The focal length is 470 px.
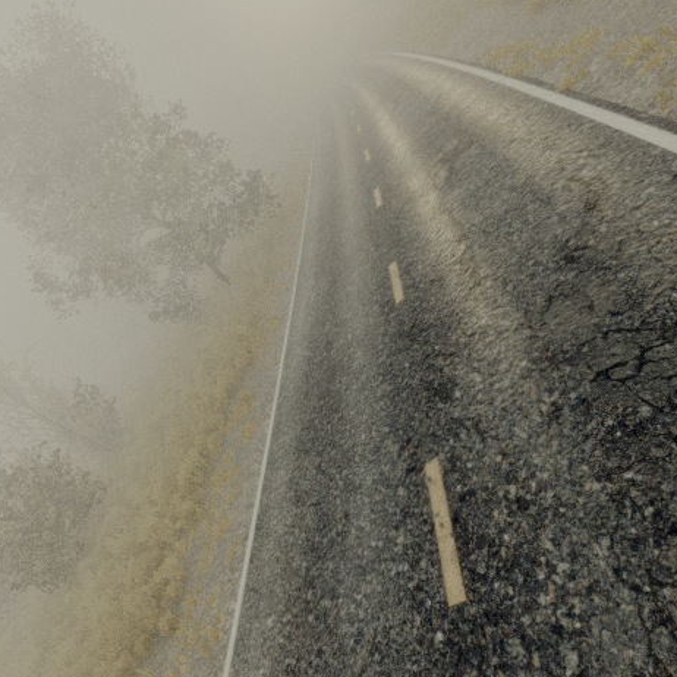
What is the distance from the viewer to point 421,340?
6734mm

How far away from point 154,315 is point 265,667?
23.5m

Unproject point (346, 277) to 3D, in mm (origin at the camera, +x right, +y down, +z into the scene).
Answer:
(122, -1370, 10868)

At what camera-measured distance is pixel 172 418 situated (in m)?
16.2

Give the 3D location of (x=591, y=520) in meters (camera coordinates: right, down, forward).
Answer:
(1.78, 1.31, 3.53)

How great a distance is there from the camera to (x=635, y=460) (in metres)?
3.60

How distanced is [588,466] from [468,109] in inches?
397

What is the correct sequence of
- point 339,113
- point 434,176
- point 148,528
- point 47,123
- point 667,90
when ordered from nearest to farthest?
point 667,90
point 434,176
point 148,528
point 47,123
point 339,113

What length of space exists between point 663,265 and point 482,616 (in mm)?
3413

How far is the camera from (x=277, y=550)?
6.35 metres

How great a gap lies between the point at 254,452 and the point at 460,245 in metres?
5.63

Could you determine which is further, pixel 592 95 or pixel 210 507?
pixel 210 507

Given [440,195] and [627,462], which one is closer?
[627,462]

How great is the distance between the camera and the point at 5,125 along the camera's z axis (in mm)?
18085

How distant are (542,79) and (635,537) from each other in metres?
9.15

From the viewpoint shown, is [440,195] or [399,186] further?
[399,186]

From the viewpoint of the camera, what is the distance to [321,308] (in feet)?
36.2

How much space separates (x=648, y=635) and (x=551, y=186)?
5510mm

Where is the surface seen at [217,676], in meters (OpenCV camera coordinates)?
(-1.63, 4.53, 5.94)

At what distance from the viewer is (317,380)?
344 inches

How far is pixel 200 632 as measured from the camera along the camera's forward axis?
687 cm

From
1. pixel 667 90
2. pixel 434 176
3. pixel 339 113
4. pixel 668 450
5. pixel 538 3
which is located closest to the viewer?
pixel 668 450
